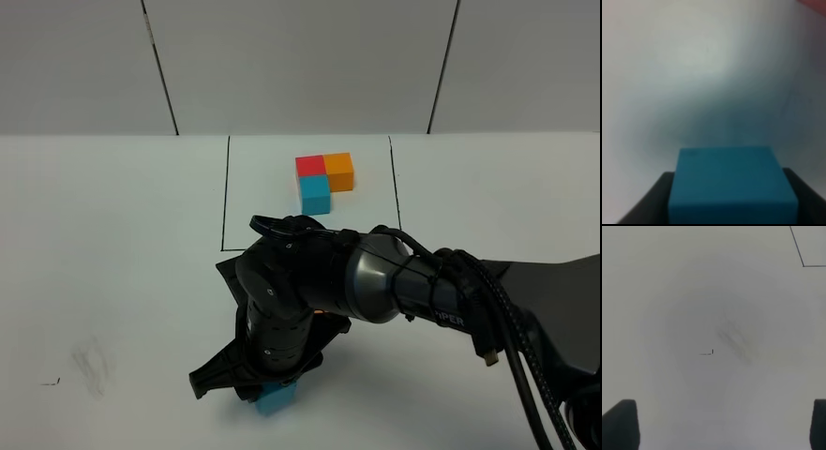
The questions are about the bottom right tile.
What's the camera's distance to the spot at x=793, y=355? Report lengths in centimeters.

32.0 centimeters

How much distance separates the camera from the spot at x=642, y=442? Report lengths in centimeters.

26.4 centimeters

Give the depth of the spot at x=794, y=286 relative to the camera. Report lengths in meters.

0.384 meters

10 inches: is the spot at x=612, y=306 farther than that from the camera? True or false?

true

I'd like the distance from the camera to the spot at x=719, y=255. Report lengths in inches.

16.7 inches

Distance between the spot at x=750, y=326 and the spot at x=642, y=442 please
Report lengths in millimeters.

205 millimeters

